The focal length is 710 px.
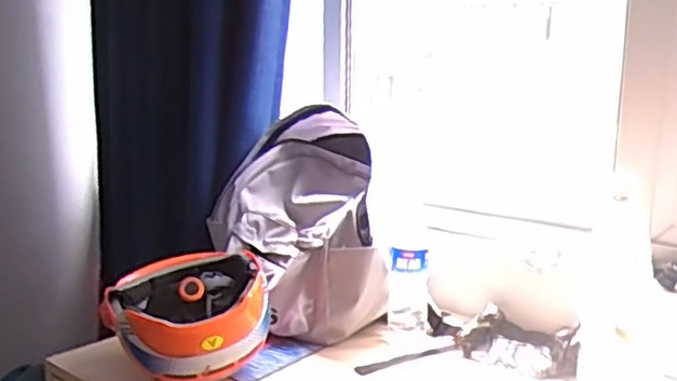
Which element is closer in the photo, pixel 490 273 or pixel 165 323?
pixel 165 323

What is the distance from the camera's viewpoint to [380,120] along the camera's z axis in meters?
1.289

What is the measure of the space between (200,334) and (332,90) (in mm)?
771

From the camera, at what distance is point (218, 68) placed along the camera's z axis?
139.1 centimetres

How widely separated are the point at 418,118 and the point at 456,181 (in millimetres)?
175

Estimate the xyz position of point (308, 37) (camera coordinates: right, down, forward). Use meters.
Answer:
(-0.066, -0.338, 1.584)

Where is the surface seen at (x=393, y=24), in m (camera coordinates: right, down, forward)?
(0.120, -0.362, 1.553)

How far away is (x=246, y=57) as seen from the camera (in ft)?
4.590

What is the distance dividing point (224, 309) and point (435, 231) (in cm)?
37.7

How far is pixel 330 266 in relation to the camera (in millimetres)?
1150

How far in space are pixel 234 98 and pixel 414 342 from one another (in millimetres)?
586

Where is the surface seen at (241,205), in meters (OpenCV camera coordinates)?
(-0.179, 0.028, 1.322)

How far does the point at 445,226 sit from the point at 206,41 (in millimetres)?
584

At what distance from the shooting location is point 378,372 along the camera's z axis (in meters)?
1.072

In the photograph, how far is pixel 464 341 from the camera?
1113 mm

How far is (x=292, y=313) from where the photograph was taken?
45.75 inches

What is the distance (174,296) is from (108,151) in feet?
3.298

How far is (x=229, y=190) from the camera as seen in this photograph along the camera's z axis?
52.95 inches

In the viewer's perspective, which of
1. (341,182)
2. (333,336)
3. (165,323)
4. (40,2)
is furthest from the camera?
(40,2)

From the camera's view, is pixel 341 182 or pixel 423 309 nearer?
pixel 423 309

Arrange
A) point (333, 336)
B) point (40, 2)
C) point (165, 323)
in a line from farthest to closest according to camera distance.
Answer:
point (40, 2)
point (333, 336)
point (165, 323)

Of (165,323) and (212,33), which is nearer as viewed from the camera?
(165,323)

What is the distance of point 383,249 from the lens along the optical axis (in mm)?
1143
